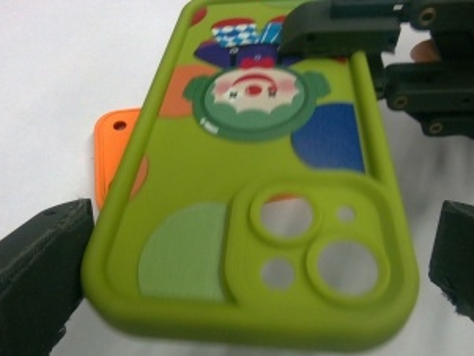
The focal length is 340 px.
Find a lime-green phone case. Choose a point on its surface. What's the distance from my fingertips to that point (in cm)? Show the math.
Where the fingertips would meet: at (262, 211), depth ≈ 11.4 cm
Lime-green phone case: at (257, 148), depth ≈ 10.4 cm
Ahead = object depth - fingertip depth = 10.4 - 11.4 = -1.0 cm
Right of the fingertips ≈ -0.2 cm
Down from the fingertips ≈ -2.0 cm
Total distance = √(ahead² + right² + down²) = √((-1.0)² + (-0.2)² + (-2.0)²) = 2.2 cm
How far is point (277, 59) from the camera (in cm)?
12.9
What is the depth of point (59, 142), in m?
0.204
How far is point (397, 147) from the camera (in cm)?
22.6
